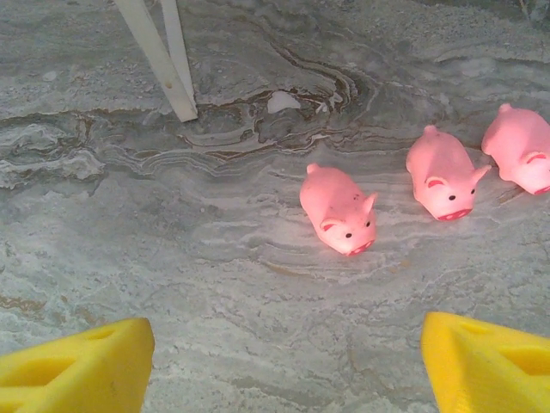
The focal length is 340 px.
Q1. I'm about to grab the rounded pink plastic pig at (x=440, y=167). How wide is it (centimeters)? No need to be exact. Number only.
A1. 4

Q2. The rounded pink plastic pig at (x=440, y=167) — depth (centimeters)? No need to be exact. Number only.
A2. 17

